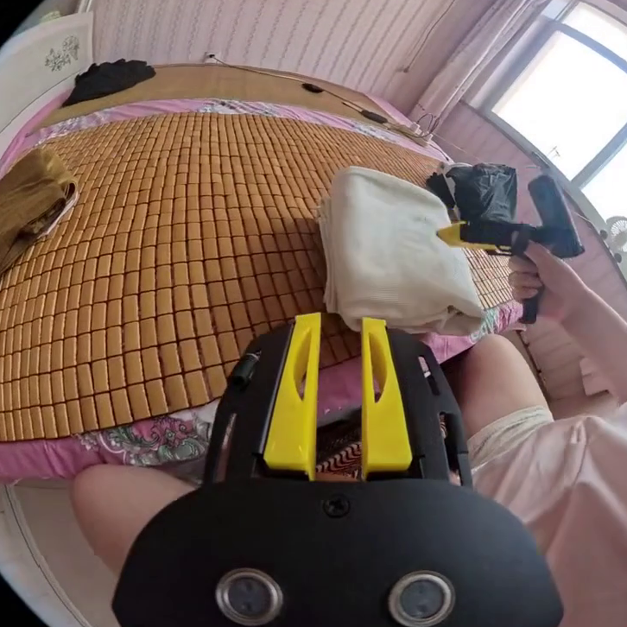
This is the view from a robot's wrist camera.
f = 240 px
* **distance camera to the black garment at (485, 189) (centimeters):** 56.9
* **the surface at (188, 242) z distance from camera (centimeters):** 33.1
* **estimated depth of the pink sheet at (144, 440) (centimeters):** 21.4
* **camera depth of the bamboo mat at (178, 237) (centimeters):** 32.8
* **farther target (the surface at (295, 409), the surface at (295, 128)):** surface at (295, 128)
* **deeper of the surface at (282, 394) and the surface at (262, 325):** surface at (262, 325)
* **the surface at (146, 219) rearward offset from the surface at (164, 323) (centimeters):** 6.3
